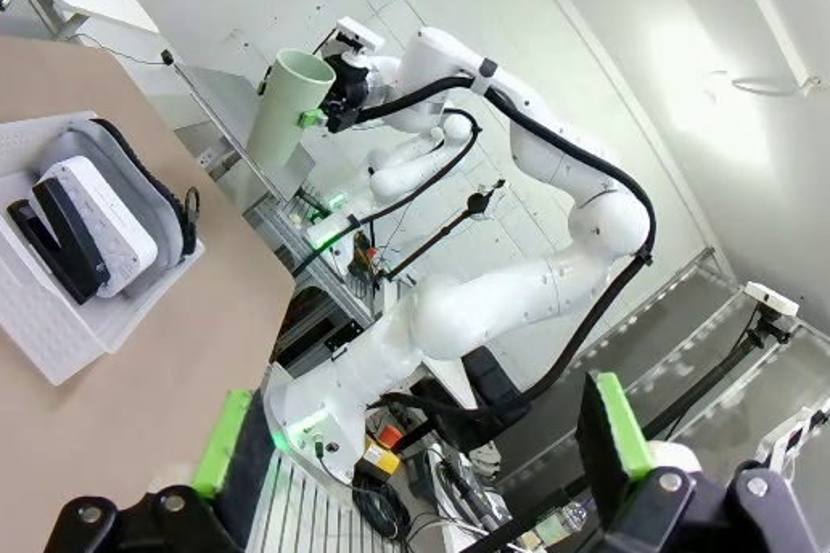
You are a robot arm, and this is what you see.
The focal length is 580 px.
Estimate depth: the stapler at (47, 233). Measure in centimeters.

47.6 cm

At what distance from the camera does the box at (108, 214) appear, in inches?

19.8 in

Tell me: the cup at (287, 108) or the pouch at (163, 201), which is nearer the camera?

the pouch

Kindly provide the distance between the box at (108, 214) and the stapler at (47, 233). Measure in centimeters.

6.3 cm

